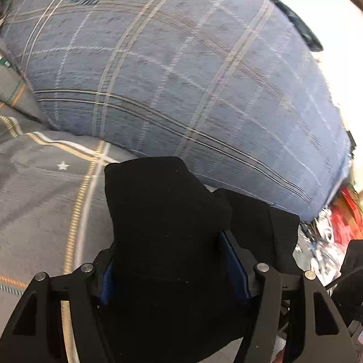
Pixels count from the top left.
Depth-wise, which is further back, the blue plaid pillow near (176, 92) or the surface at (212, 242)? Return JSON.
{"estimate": "blue plaid pillow near (176, 92)"}
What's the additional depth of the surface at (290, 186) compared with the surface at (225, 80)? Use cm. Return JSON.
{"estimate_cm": 20.1}
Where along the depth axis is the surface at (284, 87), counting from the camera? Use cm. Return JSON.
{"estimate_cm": 26.7}
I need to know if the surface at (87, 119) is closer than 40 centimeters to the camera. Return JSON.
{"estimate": true}
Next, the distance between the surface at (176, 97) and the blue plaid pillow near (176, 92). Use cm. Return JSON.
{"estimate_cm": 0.8}
